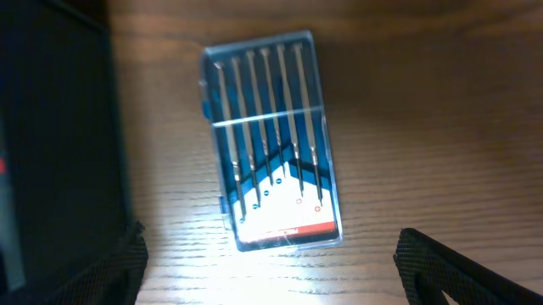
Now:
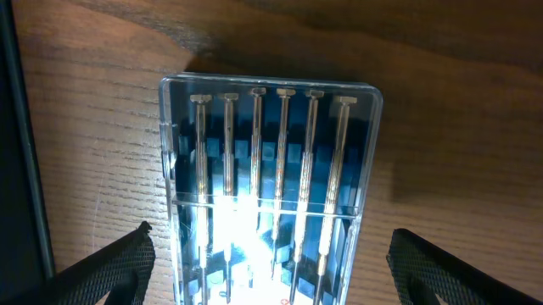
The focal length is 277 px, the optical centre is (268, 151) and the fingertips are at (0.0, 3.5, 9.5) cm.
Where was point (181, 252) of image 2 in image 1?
[221, 170]
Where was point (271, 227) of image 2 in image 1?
[275, 136]
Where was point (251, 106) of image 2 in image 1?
[248, 63]
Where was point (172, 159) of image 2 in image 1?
[208, 106]
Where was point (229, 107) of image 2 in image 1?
[236, 67]
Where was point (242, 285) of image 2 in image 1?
[266, 190]
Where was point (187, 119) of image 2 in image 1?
[213, 79]
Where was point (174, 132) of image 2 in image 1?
[207, 87]
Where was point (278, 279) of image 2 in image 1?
[289, 174]
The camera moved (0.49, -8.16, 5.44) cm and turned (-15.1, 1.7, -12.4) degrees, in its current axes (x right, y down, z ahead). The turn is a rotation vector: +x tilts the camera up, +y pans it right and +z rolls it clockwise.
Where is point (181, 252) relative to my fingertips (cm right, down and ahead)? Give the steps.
Match in image 1: (221, 170)
Lens distortion: small
Without the rotation = (221, 170) rotated by (15.1, -1.7, 12.4) degrees = (216, 85)
Shift in y = 85 - 252 = -167 px
Pixels from centre = 85 - 151 = -66 px
Depth = (focal length · move down - pixels from centre · move ahead) / shift = (277 · (-8.16) - (-66) · 5.44) / (-167) = (-2260.32 - (-359.04)) / (-167) = -1901.28 / (-167) = 11.4 cm
Right of the camera = (x - centre x) · depth / focal length = (181 - 268) · 11.4 / 277 = -3.6 cm
Down from the camera = (y - centre y) · depth / focal length = (252 - 151) · 11.4 / 277 = 4.2 cm
Offset = (right, down, depth) - fingertips = (-3.6, 4.2, 11.4) - (0.0, 3.5, 9.5) = (-3.6, 0.7, 1.9) cm
Would closing now pinch that exact spot? maybe
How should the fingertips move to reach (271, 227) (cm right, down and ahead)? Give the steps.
Match in image 1: (275, 136)
Lens distortion: small
Without the rotation = (275, 136) rotated by (15.1, -1.7, 12.4) degrees = (278, 62)
Shift in y = 62 - 227 = -165 px
Pixels from centre = 62 - 151 = -89 px
Depth = (focal length · move down - pixels from centre · move ahead) / shift = (277 · (-8.16) - (-89) · 5.44) / (-165) = (-2260.32 - (-484.16)) / (-165) = -1776.16 / (-165) = 10.8 cm
Right of the camera = (x - centre x) · depth / focal length = (271 - 268) · 10.8 / 277 = 0.1 cm
Down from the camera = (y - centre y) · depth / focal length = (227 - 151) · 10.8 / 277 = 3.0 cm
Offset = (right, down, depth) - fingertips = (0.1, 3.0, 10.8) - (0.0, 3.5, 9.5) = (0.1, -0.5, 1.3) cm
Would closing now pinch that exact spot? maybe
